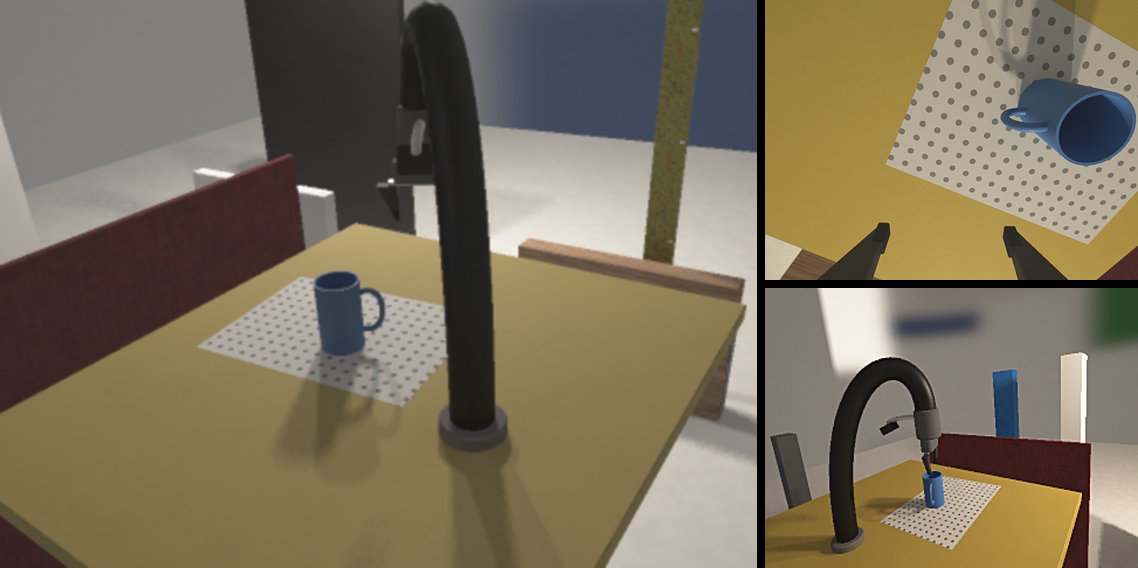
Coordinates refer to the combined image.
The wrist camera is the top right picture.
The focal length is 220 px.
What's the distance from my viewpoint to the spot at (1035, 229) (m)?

0.394 meters.

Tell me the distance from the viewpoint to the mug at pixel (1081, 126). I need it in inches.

10.9 inches.

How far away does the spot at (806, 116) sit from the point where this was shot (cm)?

31.0 centimeters.

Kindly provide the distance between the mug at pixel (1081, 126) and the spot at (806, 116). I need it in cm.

36.6 centimeters.

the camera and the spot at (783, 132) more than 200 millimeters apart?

Yes.

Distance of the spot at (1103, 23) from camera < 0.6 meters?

Yes.

